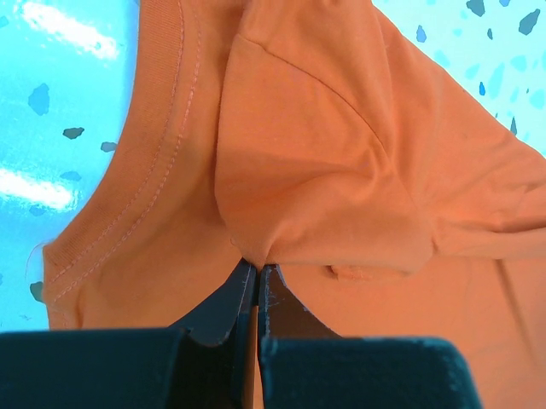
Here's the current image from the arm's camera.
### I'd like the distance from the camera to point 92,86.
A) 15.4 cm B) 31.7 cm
A

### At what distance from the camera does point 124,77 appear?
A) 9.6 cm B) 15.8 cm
B

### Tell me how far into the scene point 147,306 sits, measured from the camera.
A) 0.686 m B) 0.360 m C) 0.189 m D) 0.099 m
C

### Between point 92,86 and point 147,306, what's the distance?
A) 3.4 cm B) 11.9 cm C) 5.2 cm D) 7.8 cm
B

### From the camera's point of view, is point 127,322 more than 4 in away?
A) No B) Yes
B

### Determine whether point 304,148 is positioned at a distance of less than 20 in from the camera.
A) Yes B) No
A

